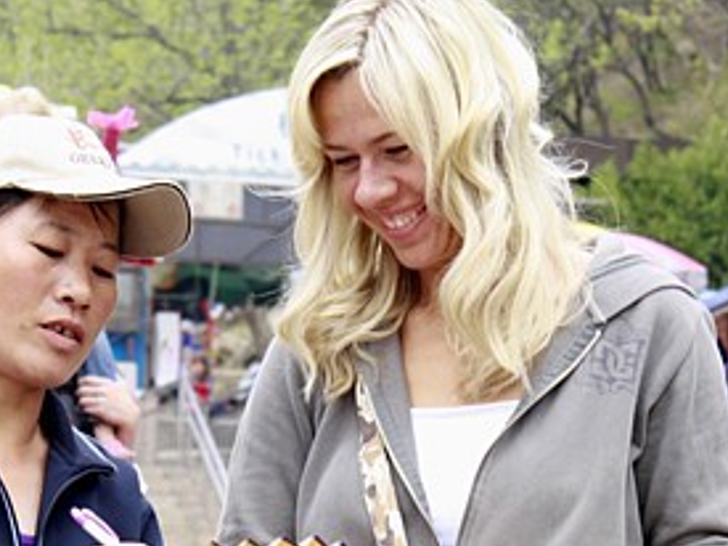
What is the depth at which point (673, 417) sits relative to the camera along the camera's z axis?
3.22 metres

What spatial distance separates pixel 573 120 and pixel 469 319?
4345cm

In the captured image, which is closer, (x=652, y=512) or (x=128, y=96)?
(x=652, y=512)

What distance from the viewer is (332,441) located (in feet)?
10.8

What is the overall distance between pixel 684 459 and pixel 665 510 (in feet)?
0.23

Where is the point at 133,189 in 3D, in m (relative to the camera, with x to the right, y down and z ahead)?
(-0.30, -0.11, 3.21)

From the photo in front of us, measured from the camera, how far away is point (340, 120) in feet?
10.6

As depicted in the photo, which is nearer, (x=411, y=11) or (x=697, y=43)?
(x=411, y=11)

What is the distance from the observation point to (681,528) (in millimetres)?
3202

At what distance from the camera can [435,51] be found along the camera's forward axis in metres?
3.18

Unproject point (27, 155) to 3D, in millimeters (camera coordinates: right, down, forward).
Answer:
(-433, -152, 3197)

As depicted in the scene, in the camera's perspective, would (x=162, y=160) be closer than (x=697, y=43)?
Yes

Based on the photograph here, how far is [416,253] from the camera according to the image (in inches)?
129

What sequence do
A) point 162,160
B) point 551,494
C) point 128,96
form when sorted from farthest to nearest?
point 128,96 > point 162,160 > point 551,494

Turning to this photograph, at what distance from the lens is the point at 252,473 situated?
336cm

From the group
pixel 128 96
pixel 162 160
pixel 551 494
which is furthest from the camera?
pixel 128 96

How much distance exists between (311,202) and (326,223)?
1.4 inches

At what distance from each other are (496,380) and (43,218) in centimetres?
62

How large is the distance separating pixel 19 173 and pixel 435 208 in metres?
0.54

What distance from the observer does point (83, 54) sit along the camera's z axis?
45.5 m

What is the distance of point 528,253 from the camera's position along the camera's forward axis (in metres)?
3.21

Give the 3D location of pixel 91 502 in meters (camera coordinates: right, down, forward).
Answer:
(-0.36, 0.30, 3.28)

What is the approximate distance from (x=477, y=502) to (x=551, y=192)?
0.44m
